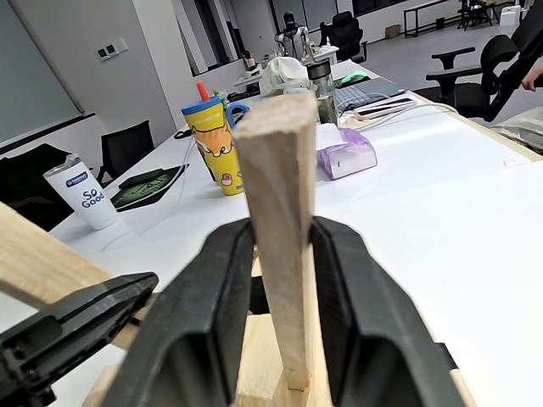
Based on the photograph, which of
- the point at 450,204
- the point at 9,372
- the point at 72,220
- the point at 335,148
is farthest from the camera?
the point at 72,220

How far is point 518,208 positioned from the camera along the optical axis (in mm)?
322

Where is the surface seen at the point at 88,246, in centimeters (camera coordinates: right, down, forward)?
(-44.2, 7.2, 60.8)

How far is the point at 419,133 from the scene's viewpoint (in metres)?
0.581

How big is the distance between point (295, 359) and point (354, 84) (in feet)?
4.094

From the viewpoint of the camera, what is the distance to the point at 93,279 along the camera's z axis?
18.4 centimetres

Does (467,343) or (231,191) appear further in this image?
(231,191)

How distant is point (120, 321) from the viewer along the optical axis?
152 mm

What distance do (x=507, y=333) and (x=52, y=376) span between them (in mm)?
319

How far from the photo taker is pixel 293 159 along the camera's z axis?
0.076m

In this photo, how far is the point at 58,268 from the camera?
165 millimetres

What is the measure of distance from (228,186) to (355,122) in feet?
1.382

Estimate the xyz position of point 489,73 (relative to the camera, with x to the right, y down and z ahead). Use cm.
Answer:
(104.8, -70.2, 126.1)

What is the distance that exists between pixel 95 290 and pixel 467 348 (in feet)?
0.925

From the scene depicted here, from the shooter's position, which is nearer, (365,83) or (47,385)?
(47,385)

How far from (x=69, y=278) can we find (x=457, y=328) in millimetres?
311

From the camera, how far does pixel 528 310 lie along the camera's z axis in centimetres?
22.5

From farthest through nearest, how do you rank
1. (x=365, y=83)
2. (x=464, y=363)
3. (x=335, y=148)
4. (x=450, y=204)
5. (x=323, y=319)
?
(x=365, y=83)
(x=335, y=148)
(x=450, y=204)
(x=464, y=363)
(x=323, y=319)

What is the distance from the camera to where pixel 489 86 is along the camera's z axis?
4.241 ft

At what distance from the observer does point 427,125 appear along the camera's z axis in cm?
60.3

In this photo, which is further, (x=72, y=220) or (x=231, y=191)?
(x=72, y=220)

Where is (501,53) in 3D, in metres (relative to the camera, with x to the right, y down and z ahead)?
(1.070, -0.772, 1.208)

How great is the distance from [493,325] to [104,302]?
301 mm
